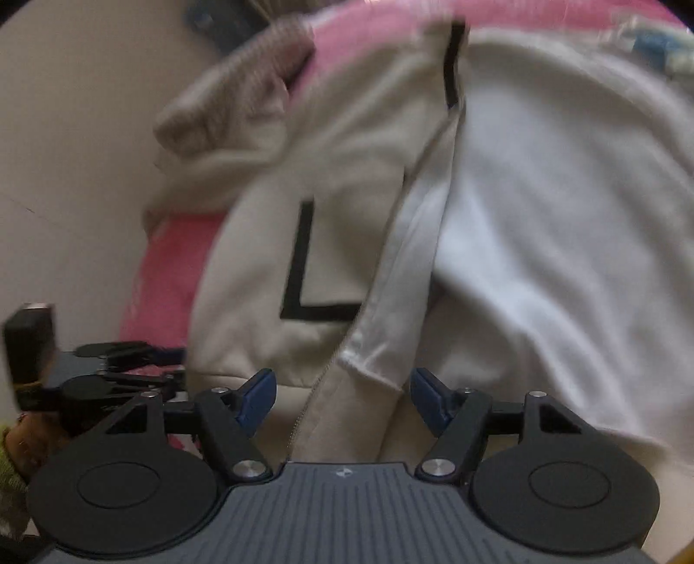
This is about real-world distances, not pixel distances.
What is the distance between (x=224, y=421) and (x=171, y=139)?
1.596 feet

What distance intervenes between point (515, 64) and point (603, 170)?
0.480 feet

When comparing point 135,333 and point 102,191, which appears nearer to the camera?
point 135,333

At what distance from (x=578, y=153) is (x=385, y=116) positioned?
0.184 metres

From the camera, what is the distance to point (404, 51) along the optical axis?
11.76 inches

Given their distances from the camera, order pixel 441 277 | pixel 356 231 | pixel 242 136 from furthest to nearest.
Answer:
pixel 242 136 → pixel 356 231 → pixel 441 277

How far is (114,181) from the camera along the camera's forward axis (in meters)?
0.940

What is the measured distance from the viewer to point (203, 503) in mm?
46

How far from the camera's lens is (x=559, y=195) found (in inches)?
7.28

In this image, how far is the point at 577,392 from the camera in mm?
137

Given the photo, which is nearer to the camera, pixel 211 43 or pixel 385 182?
pixel 385 182

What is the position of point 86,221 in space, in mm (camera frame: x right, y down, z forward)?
(-950, -286, 868)

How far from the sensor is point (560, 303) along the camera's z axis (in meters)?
0.163

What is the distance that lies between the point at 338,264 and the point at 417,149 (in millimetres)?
121

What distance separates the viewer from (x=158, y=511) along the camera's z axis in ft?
0.135

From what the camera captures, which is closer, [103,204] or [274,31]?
[274,31]

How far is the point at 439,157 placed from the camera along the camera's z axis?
233mm

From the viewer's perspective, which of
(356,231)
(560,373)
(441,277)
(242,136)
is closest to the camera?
(560,373)

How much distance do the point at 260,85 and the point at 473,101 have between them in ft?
0.976

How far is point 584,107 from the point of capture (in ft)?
0.633

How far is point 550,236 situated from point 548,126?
11.8 centimetres

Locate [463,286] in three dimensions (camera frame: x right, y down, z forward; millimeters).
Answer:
(70, -8, 185)

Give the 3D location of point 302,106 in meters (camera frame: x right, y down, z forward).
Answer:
(-0.058, -0.250, 0.363)
